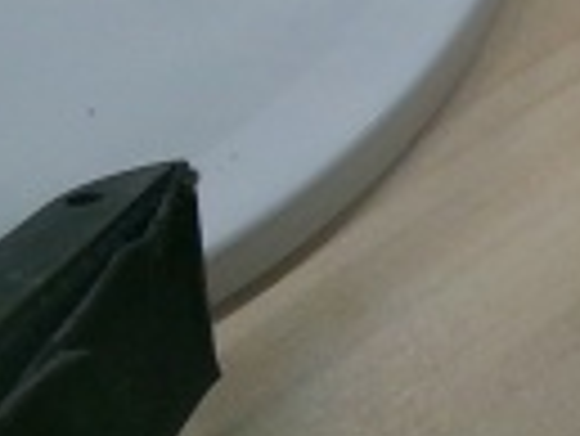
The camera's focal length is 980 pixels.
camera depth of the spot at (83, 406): 7.8 cm
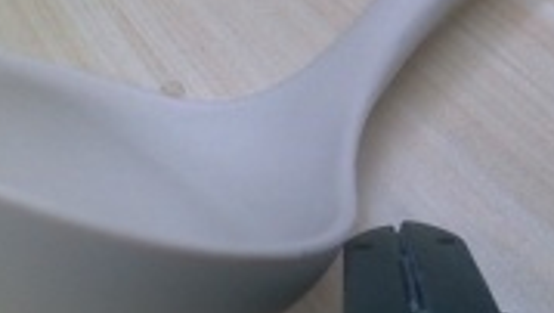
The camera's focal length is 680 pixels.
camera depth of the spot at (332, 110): 13.2 cm
